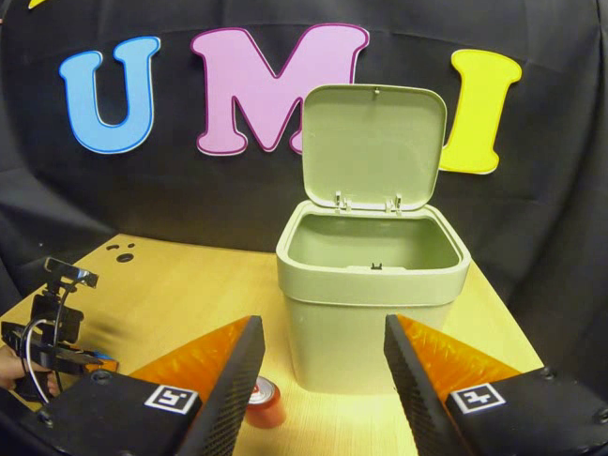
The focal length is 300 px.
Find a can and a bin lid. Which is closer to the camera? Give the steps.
Can: at (266, 409), depth ≈ 26.4 cm
Bin lid: at (371, 123), depth ≈ 38.6 cm
Compare the depths: 26.4 < 38.6
Closer to the camera: can
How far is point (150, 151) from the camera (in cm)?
62.8
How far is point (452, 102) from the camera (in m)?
0.535
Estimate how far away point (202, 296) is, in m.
0.602
